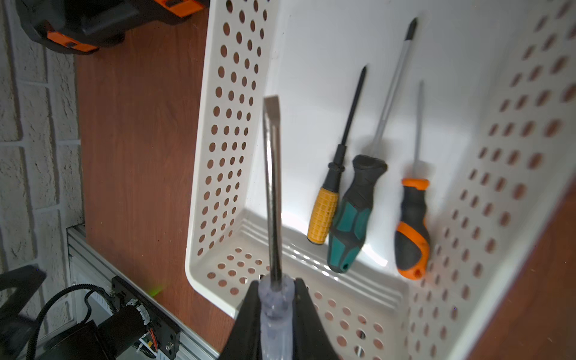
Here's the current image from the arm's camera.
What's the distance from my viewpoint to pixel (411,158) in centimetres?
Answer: Its depth is about 17.7 centimeters.
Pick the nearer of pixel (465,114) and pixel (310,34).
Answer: It looks like pixel (465,114) is nearer.
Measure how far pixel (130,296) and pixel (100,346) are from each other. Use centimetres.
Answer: Close to 8.4 centimeters.
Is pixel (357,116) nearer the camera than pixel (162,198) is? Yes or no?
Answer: yes
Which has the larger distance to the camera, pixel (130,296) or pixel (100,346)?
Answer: The farther one is pixel (130,296).
